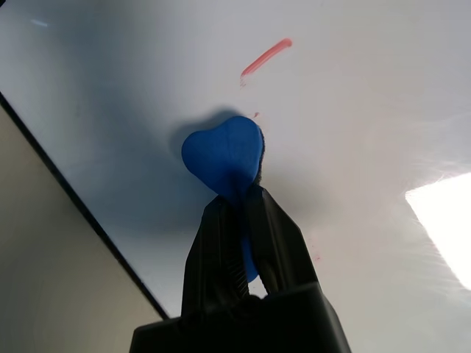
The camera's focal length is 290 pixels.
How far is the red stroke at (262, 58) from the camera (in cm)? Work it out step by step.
Real size ≈ 2.6 cm
Endpoints: (241, 74), (291, 39)
Size in the image = √((291 - 241)² + (74 - 39)²) = 61 px
Depth = focal length × real size / size in the image = 290 × 2.6 / 61 = 12.4 cm
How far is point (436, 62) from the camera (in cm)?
12.2
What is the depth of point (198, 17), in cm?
13.1
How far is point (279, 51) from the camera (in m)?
0.130
